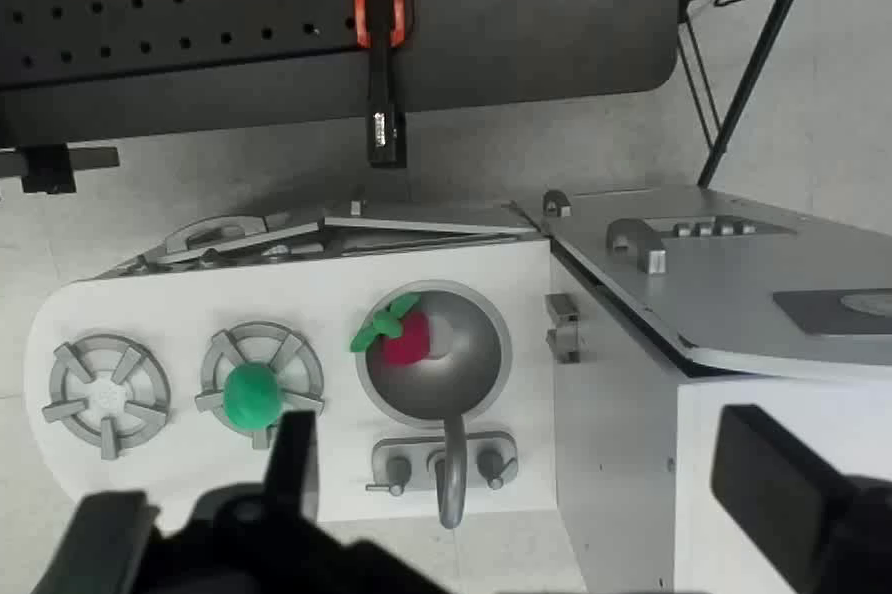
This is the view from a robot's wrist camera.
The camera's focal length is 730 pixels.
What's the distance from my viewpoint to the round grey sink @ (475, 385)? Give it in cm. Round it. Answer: about 77 cm
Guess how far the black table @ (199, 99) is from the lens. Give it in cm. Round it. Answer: about 54 cm
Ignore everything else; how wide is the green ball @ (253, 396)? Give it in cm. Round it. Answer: about 6 cm
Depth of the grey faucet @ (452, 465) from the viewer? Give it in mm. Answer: about 627 mm
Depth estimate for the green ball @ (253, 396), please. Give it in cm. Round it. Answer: about 71 cm
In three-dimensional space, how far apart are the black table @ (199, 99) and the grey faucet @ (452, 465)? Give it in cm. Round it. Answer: about 35 cm
